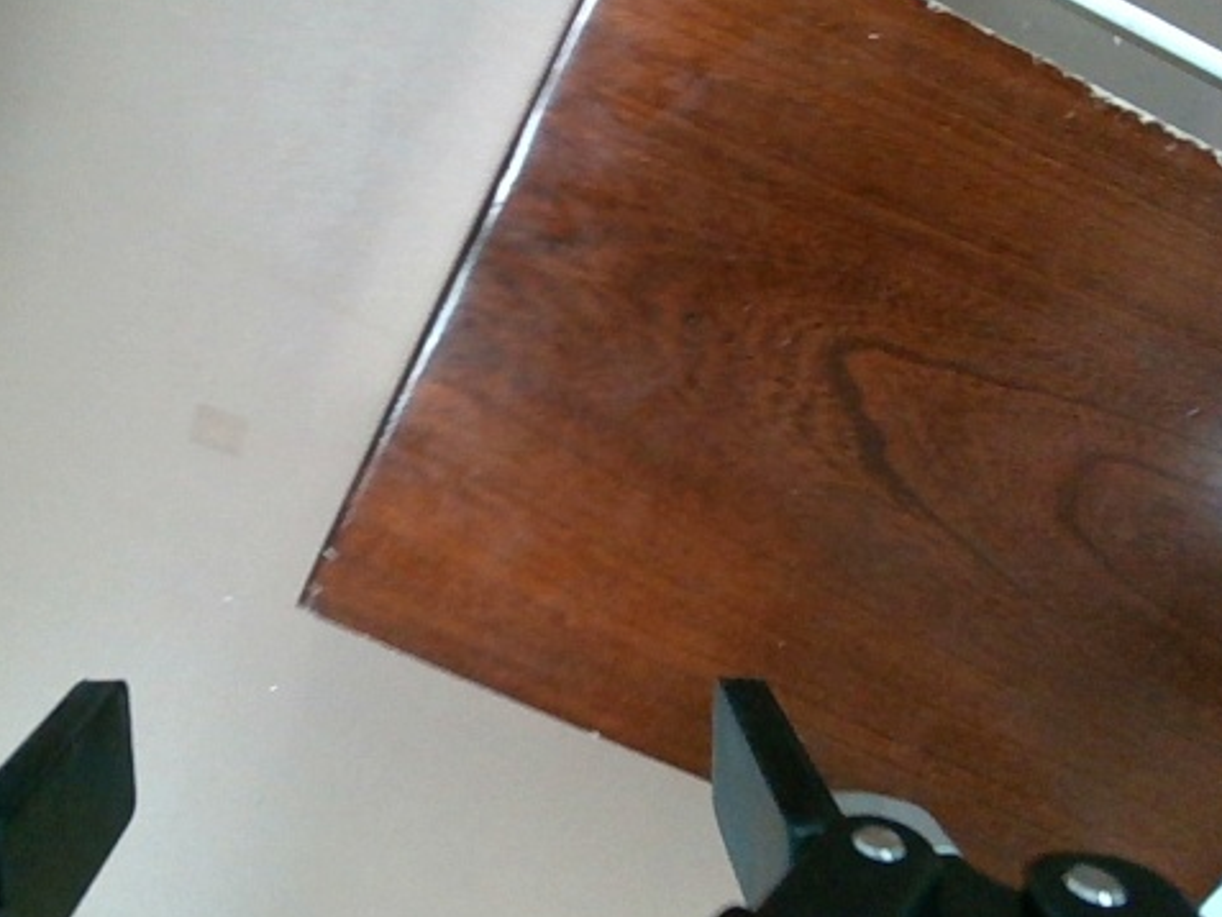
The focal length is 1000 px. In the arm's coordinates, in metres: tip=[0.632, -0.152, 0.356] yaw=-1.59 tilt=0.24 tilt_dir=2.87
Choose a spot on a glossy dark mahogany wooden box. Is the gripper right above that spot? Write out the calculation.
Glossy dark mahogany wooden box: at (856, 365)
Where the gripper would land: (483, 388)
Error right in the image ~ 0.115 m
Error up in the image ~ 0.007 m
Image right, in the arm's axes = (cos(yaw), sin(yaw)) = (cos(-1.59), sin(-1.59)) = (-0.019, -1.000)
Image up, in the arm's axes = (-sin(yaw), cos(yaw)) = (1.000, -0.019)
Move = error right * image right + error up * image up = 0.115 * (-0.019, -1.000) + 0.007 * (1.000, -0.019) = (0.005, -0.115) m
Target = tip + move = (0.632, -0.152) + (0.005, -0.115) = (0.637, -0.267) m
Distance to move = sqrt(0.005**2 + (-0.115)**2) = 0.115 m
Lined up (within 0.02 m)? 0.115 >= 0.02, so no
